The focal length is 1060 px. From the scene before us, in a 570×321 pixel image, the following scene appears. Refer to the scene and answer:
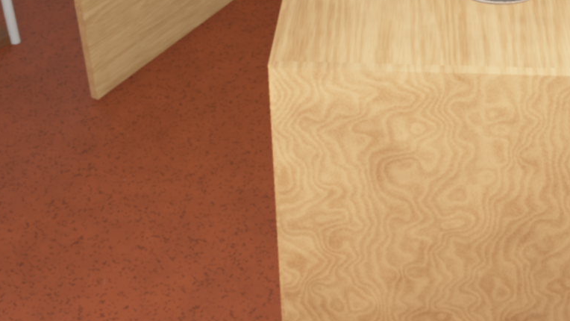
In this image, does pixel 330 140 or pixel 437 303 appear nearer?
pixel 330 140

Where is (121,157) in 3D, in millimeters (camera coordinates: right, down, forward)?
(-255, -4, 1653)

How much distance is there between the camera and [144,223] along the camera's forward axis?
1526 mm

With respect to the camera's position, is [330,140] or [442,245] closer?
[330,140]

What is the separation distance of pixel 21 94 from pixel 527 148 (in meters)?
1.17

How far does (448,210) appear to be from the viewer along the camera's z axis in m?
0.88

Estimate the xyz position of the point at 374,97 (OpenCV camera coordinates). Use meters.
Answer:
(0.069, -0.049, 0.818)

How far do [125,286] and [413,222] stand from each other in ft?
2.08

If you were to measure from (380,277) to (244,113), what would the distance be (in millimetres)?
837

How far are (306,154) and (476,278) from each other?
0.19 meters

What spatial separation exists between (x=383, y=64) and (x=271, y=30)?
3.773ft

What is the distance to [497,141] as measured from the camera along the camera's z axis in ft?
2.73

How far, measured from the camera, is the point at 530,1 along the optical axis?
879 millimetres

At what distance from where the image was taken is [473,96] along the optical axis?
808mm

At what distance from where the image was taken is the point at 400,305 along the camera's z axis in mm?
951

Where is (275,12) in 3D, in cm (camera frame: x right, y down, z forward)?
(-1.8, -27.8, 199.8)

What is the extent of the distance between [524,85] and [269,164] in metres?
0.85

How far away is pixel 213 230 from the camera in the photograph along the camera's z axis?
1.51 meters

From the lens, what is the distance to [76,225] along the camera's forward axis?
1.53 m

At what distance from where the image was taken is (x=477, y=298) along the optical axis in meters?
0.94
